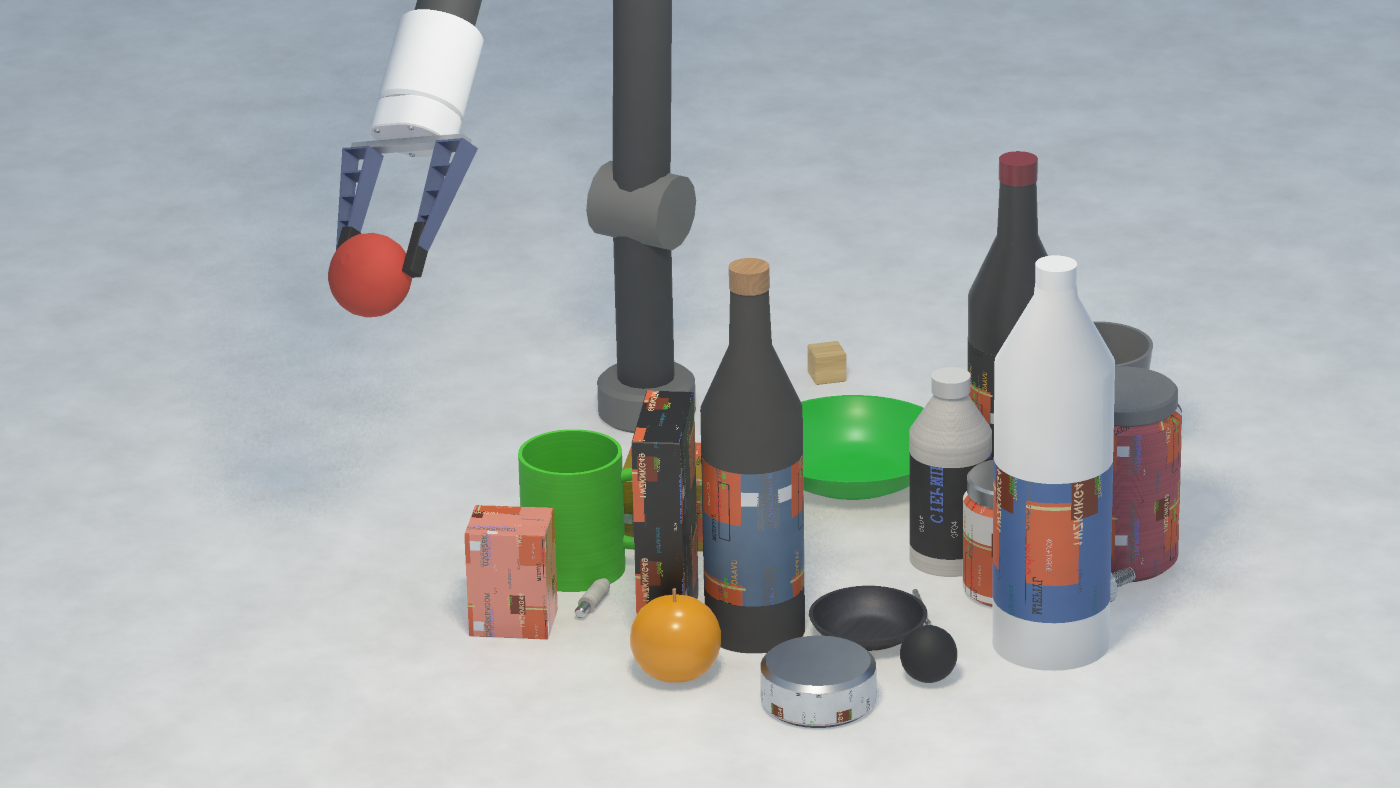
Query: which of the mug @ (579, 502) and the surface at (603, 17) does the camera see from farther away
A: the mug @ (579, 502)
B: the surface at (603, 17)
Result: B
Query: I want to know how far the surface at (1177, 482) is from the camera.
A: 726 centimetres
B: 1489 centimetres
C: 173 centimetres
D: 354 centimetres
Result: D
Query: The surface at (612, 393) is how far from the box @ (511, 572)?
A: 37 centimetres
B: 71 centimetres
Result: A
Query: Tell me the distance from the camera to the can @ (818, 681).
A: 189 centimetres
B: 335 centimetres
Result: B
Query: Depth-wise, the bottle @ (943, 471) or the surface at (548, 71): which comes first?
A: the bottle @ (943, 471)
B: the surface at (548, 71)
Result: A
Query: distance between the surface at (603, 17) and the bottle @ (943, 471)?
A: 30 centimetres
B: 14 centimetres
C: 61 centimetres
D: 128 centimetres
Result: D
Query: Give the depth of the box @ (511, 572) relative to the camera.
A: 662 centimetres
B: 347 centimetres
C: 182 centimetres
D: 95 centimetres
Result: B
Query: From this vantage point, how far off is the surface at (612, 393)?
A: 381 centimetres
B: 545 centimetres
Result: A
